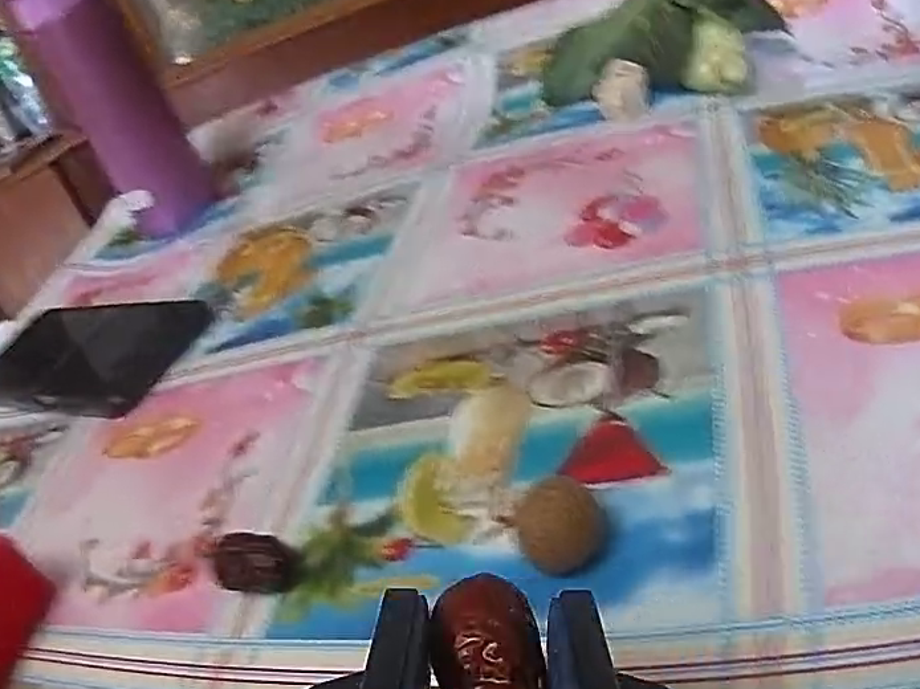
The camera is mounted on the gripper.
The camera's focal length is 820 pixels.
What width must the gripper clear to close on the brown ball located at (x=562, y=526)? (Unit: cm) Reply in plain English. Just about 2 centimeters.
